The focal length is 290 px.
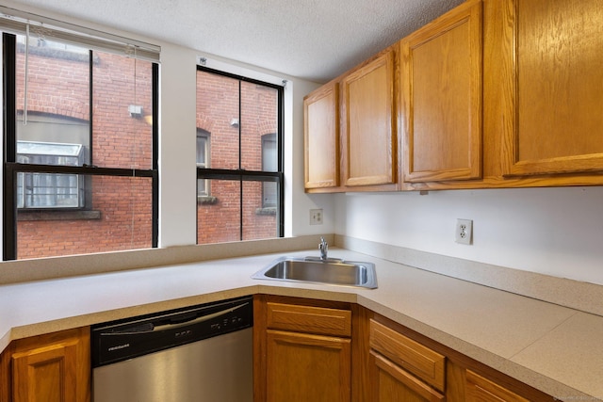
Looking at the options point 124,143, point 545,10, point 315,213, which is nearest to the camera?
point 545,10

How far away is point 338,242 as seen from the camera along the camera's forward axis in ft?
7.81

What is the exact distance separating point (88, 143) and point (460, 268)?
2137mm

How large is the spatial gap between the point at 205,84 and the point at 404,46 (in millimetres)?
1320

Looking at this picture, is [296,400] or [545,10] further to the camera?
[296,400]

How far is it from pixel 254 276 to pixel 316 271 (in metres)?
0.54

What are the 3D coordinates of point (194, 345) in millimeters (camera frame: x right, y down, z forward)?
(-463, 624, 1250)

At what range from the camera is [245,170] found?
7.06 feet

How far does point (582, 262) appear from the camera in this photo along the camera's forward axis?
3.60 feet

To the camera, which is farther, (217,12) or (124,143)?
(124,143)

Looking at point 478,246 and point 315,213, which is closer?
point 478,246

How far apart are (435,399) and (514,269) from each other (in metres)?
0.68

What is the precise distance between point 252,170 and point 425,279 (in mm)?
1383

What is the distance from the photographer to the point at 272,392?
4.62 ft

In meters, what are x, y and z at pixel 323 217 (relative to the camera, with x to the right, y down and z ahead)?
(0.18, 0.14, 2.40)

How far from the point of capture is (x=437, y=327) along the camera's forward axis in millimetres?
962

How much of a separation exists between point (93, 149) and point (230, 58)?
1015 millimetres

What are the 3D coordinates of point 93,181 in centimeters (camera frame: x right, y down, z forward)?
(-118, -11, 164)

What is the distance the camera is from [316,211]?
2357 mm

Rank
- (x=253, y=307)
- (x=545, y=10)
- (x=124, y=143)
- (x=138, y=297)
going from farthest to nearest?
(x=124, y=143) > (x=253, y=307) > (x=138, y=297) > (x=545, y=10)

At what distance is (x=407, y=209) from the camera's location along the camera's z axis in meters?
1.81

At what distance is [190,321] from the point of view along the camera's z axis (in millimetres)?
1241

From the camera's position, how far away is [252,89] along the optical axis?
86.8 inches
